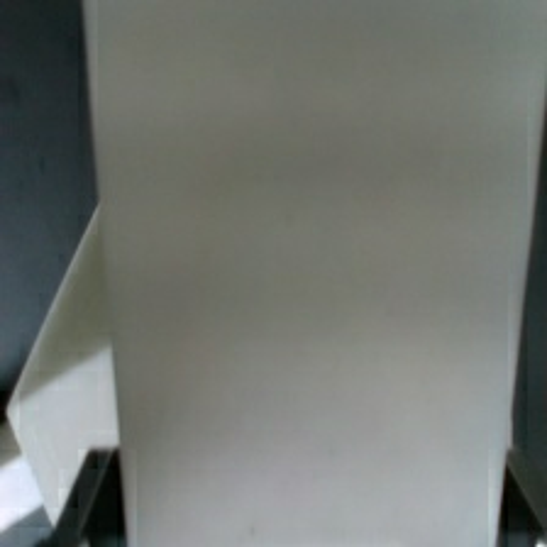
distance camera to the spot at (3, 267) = 8.4 inches
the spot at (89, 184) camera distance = 8.2 inches
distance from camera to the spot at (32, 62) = 7.6 inches
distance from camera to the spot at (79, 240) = 8.5 inches
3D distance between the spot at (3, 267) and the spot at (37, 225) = 1.0 inches
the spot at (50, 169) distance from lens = 8.1 inches
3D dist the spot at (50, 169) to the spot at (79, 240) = 1.0 inches
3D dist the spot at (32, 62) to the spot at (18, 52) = 0.3 inches
